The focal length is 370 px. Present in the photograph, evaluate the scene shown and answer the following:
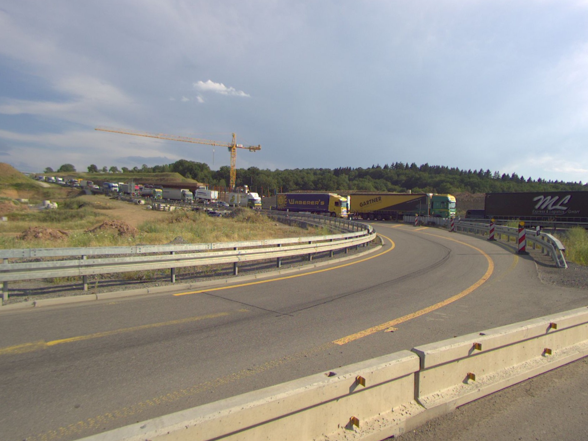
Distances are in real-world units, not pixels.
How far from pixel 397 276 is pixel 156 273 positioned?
6764 millimetres

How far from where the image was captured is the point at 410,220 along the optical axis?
1916 inches

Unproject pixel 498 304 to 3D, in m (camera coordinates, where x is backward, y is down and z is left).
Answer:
(-6.73, 1.47, -3.71)

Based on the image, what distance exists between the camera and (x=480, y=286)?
8469mm

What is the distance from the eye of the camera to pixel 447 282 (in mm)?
9039

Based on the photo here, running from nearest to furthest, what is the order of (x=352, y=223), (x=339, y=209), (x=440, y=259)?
1. (x=440, y=259)
2. (x=352, y=223)
3. (x=339, y=209)

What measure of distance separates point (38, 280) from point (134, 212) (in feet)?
190

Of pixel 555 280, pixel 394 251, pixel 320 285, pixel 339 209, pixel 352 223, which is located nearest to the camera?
pixel 320 285

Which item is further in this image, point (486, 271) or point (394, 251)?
point (394, 251)

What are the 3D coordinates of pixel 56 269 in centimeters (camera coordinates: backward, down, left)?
(-704, 92, 465)

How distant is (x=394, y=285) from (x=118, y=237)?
50.0ft

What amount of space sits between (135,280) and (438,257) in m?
11.6

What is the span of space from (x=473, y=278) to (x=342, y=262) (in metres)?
4.48

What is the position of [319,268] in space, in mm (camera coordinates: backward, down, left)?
(-11327, 1440, -796)

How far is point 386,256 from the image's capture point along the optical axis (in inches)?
598

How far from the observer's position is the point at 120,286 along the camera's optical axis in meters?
7.75

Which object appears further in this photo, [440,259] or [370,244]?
[370,244]

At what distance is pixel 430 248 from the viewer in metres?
18.6

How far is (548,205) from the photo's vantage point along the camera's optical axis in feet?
135

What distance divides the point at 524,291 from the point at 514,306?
1732 millimetres

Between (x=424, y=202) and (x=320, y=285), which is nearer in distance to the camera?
(x=320, y=285)

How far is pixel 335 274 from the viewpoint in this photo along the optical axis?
33.1ft

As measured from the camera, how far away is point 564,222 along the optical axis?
1506 inches
